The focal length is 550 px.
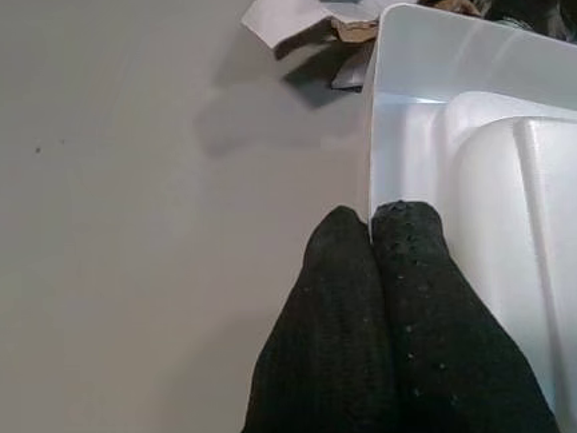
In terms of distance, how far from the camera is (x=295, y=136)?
0.822ft

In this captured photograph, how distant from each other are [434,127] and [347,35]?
11.2 centimetres

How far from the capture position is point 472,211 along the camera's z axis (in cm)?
10.0

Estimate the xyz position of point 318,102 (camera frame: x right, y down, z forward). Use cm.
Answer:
(1.5, -5.7, 26.6)

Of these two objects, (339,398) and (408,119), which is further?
(408,119)

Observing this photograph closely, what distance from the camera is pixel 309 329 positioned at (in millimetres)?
64

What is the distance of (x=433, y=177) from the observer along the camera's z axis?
0.113 meters

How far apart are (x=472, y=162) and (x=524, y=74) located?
0.051 metres

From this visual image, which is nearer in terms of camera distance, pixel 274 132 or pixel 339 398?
pixel 339 398

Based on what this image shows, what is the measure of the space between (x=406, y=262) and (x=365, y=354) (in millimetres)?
17

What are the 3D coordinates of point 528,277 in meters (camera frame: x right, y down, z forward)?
(0.041, 0.010, 0.090)

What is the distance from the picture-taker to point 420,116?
0.416 ft

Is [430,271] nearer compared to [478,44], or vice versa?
[430,271]

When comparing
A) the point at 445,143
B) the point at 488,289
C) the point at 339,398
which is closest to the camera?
the point at 339,398

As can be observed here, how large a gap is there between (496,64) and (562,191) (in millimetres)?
53

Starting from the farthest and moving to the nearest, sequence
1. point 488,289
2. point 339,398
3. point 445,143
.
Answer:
point 445,143, point 488,289, point 339,398

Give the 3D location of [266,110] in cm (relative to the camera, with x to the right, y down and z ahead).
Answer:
(-1.1, -5.3, 27.0)

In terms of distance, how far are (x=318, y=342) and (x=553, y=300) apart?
0.159 feet

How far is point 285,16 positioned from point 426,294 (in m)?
0.192

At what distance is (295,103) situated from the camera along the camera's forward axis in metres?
0.269

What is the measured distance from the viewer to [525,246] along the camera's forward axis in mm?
93

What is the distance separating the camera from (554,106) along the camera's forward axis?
139 millimetres

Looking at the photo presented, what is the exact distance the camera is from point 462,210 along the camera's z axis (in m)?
0.101
